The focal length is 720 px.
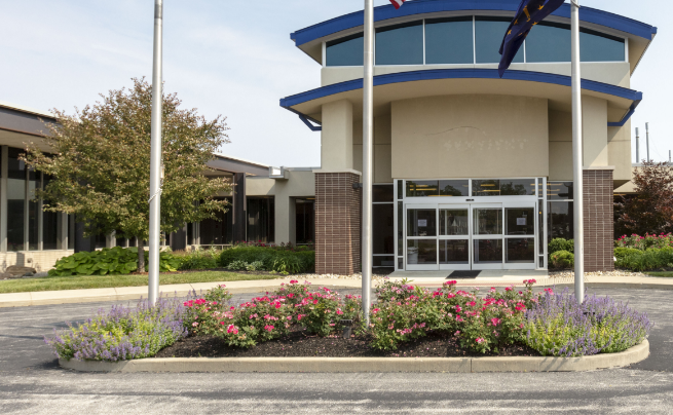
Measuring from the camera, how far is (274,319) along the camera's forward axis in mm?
10490

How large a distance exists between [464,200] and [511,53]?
10.9m

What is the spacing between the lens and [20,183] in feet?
97.3

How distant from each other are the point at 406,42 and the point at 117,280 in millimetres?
11845

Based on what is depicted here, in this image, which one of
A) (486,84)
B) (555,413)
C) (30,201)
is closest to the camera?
(555,413)

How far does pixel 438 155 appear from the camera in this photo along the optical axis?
74.7 feet

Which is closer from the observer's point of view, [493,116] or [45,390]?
[45,390]

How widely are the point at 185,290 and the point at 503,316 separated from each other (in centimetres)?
1158

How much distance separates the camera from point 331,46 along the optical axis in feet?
81.9

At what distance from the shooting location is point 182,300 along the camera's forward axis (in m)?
15.6

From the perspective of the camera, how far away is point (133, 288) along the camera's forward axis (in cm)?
2096

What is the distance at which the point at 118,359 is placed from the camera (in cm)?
1009

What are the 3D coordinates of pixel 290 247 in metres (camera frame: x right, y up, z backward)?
(-1.85, -1.58, -30.30)

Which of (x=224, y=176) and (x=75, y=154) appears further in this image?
(x=224, y=176)

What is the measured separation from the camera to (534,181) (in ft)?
73.6

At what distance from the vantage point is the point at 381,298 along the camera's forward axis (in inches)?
431

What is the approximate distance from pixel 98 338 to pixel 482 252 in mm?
14999

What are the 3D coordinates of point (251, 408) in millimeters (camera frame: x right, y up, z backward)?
(-878, -2112, -7993)

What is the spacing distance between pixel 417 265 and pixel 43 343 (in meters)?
13.1

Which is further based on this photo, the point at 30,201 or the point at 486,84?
the point at 30,201

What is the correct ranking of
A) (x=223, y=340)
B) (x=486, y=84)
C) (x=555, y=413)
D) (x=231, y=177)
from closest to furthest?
(x=555, y=413) → (x=223, y=340) → (x=486, y=84) → (x=231, y=177)

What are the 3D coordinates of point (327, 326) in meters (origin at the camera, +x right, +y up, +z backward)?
(-0.11, -1.73, -10.84)

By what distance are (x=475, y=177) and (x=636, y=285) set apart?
20.5 ft
